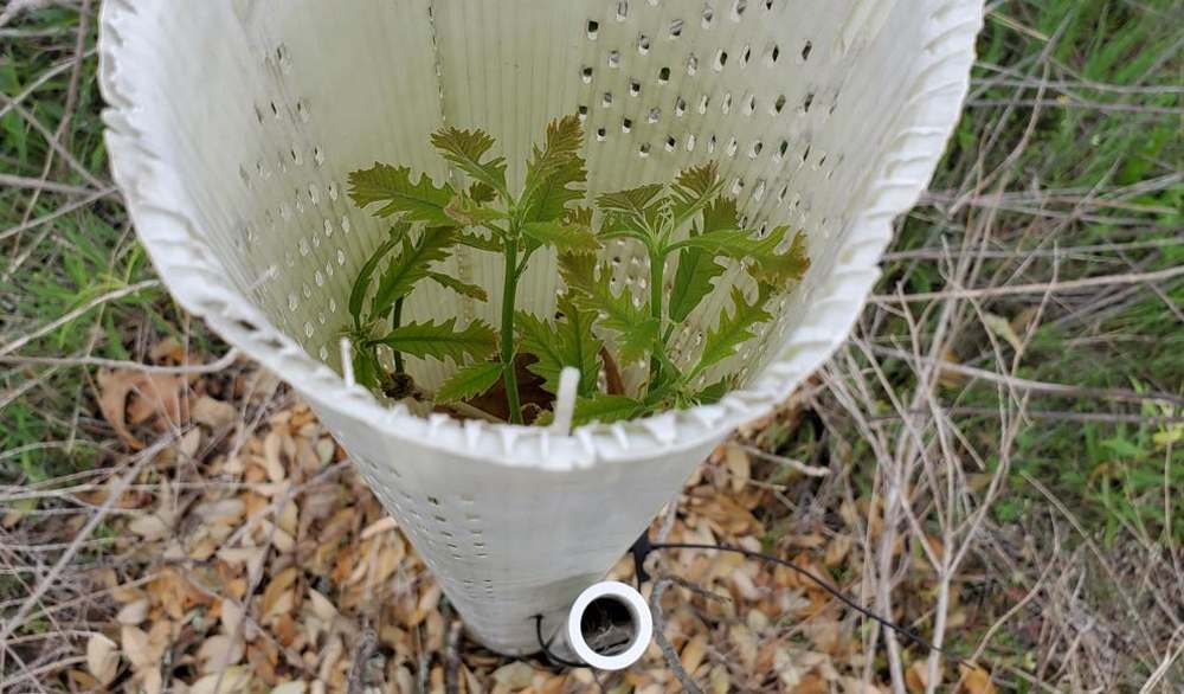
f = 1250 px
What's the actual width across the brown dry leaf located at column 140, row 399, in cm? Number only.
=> 4.5
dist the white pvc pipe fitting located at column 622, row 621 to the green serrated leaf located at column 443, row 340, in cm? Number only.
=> 14.2
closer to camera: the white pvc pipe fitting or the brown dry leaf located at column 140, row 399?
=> white pvc pipe fitting
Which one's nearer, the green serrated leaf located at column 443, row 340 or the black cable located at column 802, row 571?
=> green serrated leaf
